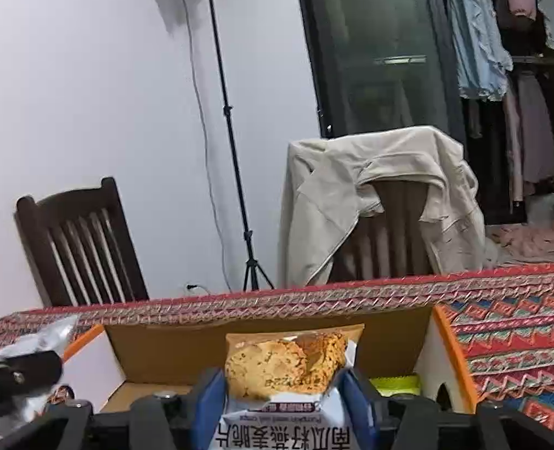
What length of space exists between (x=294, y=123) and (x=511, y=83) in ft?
6.54

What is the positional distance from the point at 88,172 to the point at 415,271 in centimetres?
97.0

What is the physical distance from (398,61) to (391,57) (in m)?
0.04

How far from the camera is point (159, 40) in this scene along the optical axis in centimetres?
156.1

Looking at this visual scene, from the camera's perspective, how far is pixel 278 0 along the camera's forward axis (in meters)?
1.72

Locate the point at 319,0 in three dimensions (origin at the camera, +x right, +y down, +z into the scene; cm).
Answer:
(19.8, -110.6, 176.9)

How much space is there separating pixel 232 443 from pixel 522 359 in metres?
0.32

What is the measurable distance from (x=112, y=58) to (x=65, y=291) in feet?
2.71

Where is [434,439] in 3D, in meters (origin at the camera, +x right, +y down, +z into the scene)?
(0.031, 0.042, 0.068)

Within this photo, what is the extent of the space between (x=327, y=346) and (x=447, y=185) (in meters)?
1.00

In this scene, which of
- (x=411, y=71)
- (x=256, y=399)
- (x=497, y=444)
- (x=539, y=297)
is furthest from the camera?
(x=411, y=71)

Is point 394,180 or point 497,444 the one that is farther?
point 394,180

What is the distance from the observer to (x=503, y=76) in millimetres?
2099

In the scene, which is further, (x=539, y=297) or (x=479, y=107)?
(x=479, y=107)

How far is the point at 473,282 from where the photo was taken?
517 mm

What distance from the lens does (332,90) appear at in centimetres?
185.3

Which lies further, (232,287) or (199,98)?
(232,287)

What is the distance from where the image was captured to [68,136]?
39.24 inches

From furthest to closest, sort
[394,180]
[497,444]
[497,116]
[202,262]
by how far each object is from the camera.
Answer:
[497,116] > [202,262] > [394,180] > [497,444]

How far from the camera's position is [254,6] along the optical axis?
1.71 m

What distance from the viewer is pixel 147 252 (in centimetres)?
131.3

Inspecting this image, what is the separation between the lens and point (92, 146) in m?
1.10

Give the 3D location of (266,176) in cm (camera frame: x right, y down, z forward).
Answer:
(-4.5, -21.8, 182.0)
